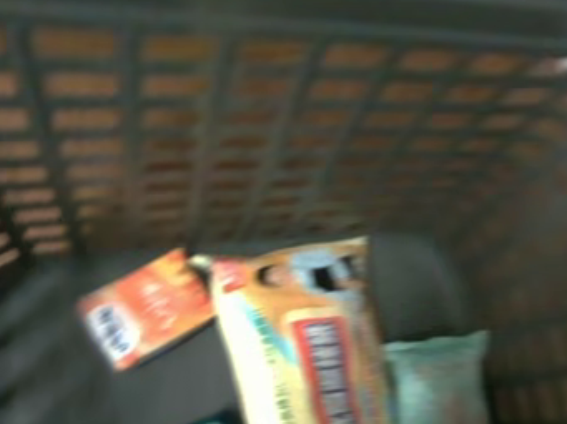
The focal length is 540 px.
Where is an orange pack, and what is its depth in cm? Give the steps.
Location: (150, 308)
Endpoints: (95, 338), (199, 281)
Size in pixels = √((199 − 95)² + (338 − 281)²) = 119 px
Real size ≈ 7.4 cm
Distance from the camera = focal length × real size ÷ size in pixels = 540 × 7.4 ÷ 119 = 33.6 cm
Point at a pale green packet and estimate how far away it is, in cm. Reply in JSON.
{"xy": [443, 411], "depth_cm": 38.8}
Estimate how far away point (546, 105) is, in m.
0.296
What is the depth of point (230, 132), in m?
0.267
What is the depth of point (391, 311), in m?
0.428
